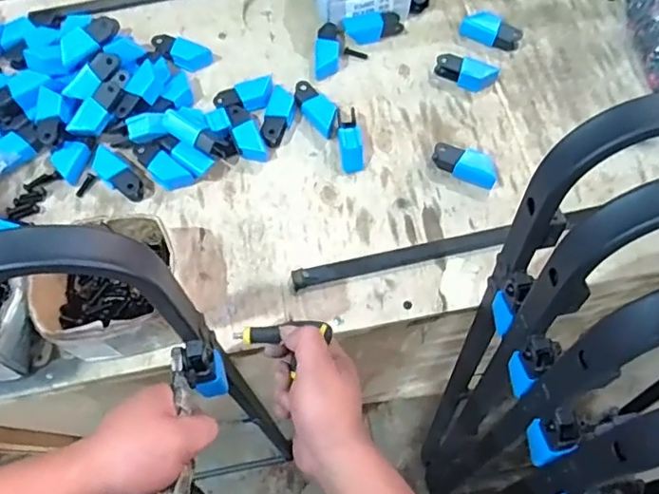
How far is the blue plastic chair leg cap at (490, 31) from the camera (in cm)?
81.3
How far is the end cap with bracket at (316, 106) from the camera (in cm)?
75.9
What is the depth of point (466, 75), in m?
0.770
